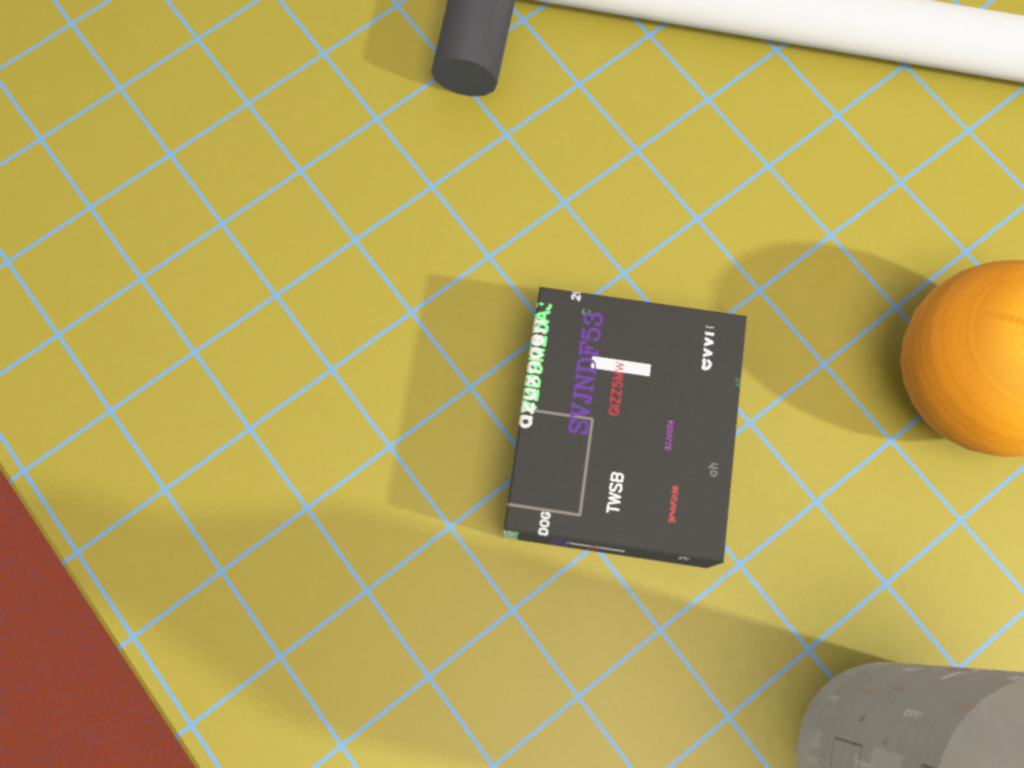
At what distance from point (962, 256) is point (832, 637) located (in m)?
0.159

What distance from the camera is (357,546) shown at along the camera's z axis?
0.363 metres

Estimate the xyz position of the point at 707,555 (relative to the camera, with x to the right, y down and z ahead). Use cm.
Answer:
(6.5, 5.7, 33.3)

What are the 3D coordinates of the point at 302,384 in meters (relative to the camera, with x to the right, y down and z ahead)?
(-0.080, 0.000, 0.378)

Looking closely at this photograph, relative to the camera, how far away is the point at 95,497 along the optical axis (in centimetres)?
36.7

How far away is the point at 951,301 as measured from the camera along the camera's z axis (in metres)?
0.336

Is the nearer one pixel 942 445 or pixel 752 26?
pixel 942 445

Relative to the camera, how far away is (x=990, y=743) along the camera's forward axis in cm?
22.1

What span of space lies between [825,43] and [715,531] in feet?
0.676

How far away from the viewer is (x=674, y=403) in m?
0.346

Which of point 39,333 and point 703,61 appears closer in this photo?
point 39,333

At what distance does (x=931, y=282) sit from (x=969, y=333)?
2.72 inches

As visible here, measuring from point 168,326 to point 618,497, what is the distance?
7.28 inches

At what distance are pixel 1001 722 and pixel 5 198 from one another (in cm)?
38.6

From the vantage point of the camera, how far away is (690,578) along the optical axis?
0.361 metres

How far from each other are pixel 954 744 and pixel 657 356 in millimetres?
158

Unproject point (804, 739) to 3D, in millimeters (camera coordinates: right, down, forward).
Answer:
(100, 122, 341)

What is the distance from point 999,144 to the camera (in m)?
0.405

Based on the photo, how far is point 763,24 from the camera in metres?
0.397

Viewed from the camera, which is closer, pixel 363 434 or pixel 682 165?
pixel 363 434

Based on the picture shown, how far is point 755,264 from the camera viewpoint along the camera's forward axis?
391mm
